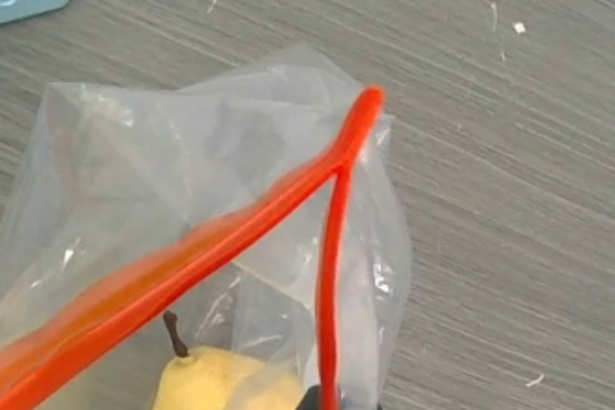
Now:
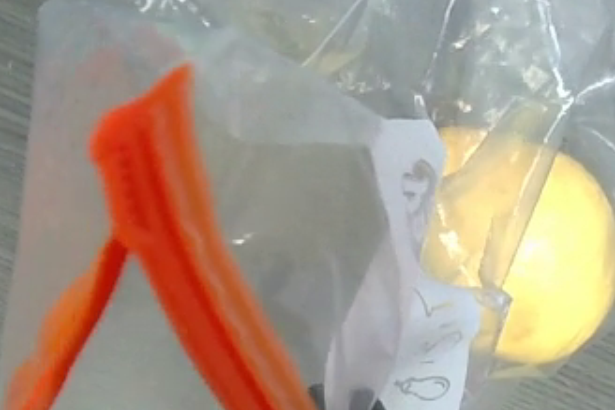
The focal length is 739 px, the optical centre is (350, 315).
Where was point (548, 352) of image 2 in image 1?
out of view
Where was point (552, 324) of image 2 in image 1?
out of view
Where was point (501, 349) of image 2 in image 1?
out of view
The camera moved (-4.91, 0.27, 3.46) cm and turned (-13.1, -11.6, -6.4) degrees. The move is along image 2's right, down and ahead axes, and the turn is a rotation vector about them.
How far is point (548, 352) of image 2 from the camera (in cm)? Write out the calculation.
In image 1: out of view, so can't triangulate
Estimated depth ≈ 25.6 cm
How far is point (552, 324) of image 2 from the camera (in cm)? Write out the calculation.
In image 1: out of view, so can't triangulate
Estimated depth ≈ 25.0 cm
